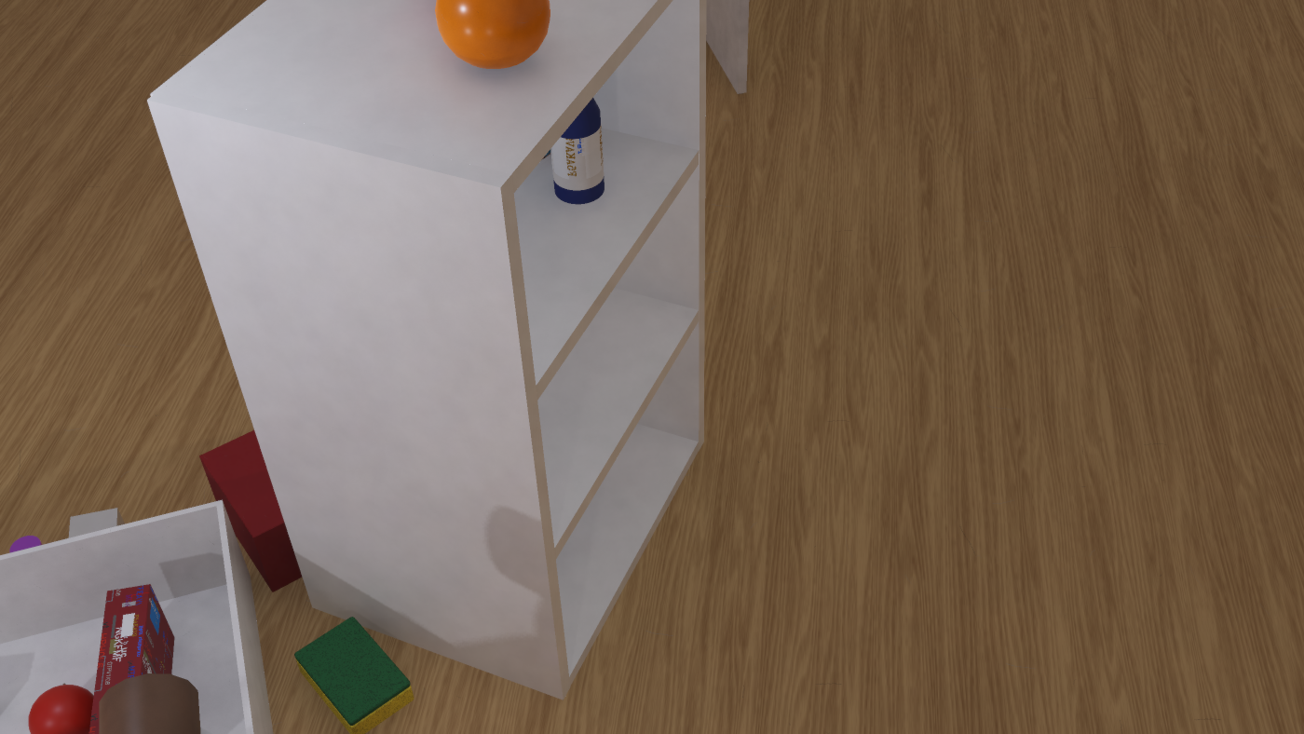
- Quick one: depth of the bottle at (579,158), in metres? Format: JSON
- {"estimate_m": 1.15}
- What is the Euclidean distance between the bottle at (579,158) and the sponge at (354,676), in metres? Format: JSON
- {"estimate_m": 0.53}
- Point (417,349) to point (356,613), how far, in metres? Format: JSON
- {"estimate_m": 0.43}
- How long would a straight line from point (597,523) to point (176,646) be, in metres? Format: JSON
- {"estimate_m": 0.44}
- At what distance from the camera does the sponge at (354,676) appear, in metres? Format: JSON
- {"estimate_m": 1.28}
- quick q: point (723,583) farther from cam than point (417,349)? Format: JSON
- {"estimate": true}
- Can you tell me whether point (597,523) or point (1300,33) is closer to the camera? Format: JSON
- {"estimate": "point (597,523)"}
